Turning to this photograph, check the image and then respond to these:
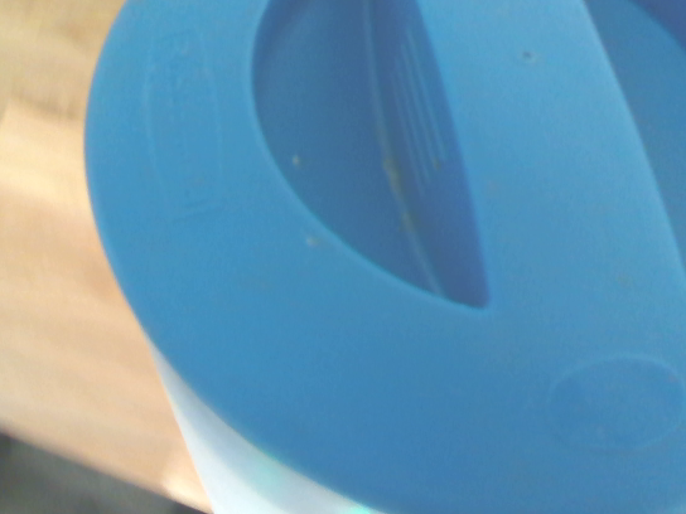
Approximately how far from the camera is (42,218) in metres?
0.527

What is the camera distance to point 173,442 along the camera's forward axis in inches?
19.49

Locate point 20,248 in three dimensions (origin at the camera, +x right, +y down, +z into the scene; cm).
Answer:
(-22.2, -0.6, 52.7)

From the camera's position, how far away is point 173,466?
493mm

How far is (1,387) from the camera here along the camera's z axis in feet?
1.704

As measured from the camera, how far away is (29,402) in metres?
0.515

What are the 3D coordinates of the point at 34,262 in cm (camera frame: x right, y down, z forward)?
(-21.2, 0.4, 52.4)

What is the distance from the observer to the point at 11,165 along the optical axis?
535 millimetres

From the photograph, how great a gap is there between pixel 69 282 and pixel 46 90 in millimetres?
141

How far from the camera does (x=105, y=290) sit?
1.687 ft

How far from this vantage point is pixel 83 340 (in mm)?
512

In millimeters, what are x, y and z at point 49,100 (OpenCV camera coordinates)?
(-207, -111, 540)

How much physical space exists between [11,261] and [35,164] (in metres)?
0.069

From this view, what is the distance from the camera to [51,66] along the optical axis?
540mm
